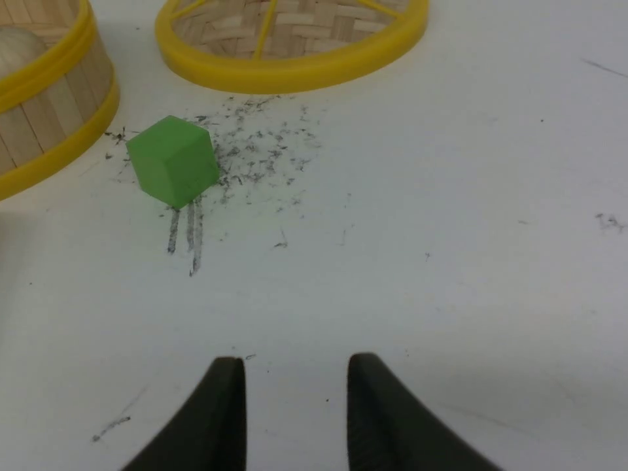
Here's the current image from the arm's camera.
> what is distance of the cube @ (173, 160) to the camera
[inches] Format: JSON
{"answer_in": 12.4}
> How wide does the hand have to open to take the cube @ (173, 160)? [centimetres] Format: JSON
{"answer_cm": 4.9}
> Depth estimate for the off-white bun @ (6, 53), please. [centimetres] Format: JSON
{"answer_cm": 37.2}
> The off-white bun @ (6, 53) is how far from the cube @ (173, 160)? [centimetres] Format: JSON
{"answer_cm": 14.8}
